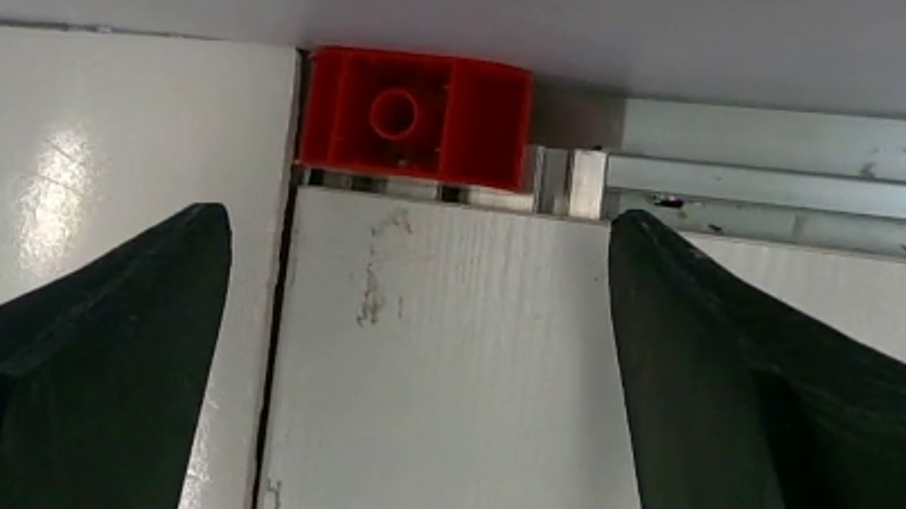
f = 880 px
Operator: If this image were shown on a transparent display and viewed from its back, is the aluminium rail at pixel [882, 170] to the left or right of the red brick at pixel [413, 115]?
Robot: left
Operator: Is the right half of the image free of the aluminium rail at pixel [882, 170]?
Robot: no
